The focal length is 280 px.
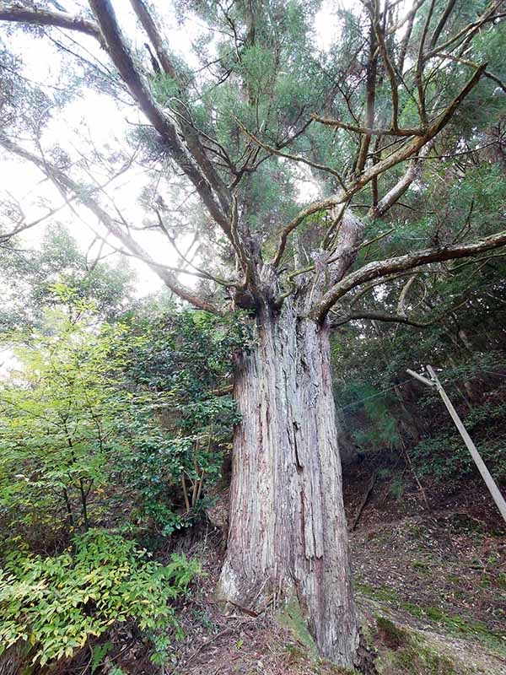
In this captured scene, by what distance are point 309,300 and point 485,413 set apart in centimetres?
451

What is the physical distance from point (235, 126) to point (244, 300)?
2.02 meters

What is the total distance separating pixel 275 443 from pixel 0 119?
18.0 ft

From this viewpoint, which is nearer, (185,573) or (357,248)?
(185,573)

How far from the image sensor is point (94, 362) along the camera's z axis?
2.38m

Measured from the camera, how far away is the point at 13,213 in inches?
168

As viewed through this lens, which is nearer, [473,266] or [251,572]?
[251,572]

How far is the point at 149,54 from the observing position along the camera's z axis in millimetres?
2678

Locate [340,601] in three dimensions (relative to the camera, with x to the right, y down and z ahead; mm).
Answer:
(694, 2095, 2221)

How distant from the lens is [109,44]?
7.14 feet

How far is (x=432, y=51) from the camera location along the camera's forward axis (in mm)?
2416

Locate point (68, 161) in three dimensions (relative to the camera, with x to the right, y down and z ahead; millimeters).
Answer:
(-2638, -2518, 4000)

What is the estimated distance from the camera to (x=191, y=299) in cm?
439

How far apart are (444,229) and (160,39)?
4.45 metres

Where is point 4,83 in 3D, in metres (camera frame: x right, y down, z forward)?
(-3.14, -3.21, 3.54)

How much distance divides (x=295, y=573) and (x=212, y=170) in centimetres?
384

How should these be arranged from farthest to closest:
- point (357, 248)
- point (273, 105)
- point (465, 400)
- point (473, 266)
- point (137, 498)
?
1. point (465, 400)
2. point (473, 266)
3. point (357, 248)
4. point (273, 105)
5. point (137, 498)

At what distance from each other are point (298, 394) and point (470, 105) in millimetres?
3827

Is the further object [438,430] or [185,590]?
[438,430]

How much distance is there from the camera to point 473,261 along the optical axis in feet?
11.9

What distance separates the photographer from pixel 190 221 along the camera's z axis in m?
5.73

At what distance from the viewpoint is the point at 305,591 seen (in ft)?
6.96

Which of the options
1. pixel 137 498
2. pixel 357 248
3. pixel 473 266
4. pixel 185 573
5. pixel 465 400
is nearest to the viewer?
pixel 185 573
